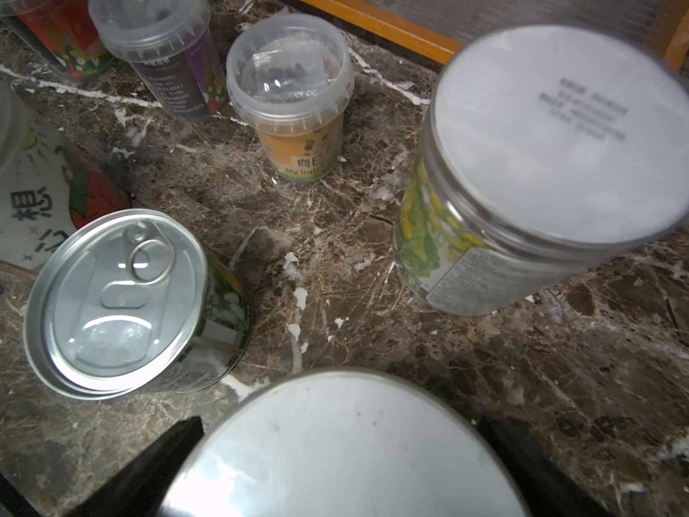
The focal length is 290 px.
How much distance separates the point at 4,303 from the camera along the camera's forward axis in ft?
0.58

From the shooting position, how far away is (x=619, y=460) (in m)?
0.15

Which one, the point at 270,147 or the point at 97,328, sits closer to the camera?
the point at 97,328

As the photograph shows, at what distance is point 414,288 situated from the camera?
0.17 m

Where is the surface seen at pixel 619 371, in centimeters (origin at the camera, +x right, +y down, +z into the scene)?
(15.2, 5.8, 16.3)

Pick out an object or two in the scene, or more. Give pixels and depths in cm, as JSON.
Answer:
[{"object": "white jar lid", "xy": [566, 134], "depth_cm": 9.2}]

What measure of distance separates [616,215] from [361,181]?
5.67 inches

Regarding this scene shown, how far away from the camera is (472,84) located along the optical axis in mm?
99

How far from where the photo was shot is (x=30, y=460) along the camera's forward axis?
148 millimetres

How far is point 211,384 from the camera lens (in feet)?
0.52

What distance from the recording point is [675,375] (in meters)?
0.16

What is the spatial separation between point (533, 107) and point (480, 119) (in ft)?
0.06

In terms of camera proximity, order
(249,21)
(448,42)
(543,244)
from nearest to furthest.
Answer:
(543,244) < (448,42) < (249,21)

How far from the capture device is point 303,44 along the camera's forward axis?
0.16 m

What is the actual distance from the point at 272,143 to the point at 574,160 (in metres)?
0.14

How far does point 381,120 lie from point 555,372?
0.621ft

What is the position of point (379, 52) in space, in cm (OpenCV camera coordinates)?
(2.9, -16.0, 24.7)

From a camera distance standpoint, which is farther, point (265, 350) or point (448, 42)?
point (448, 42)
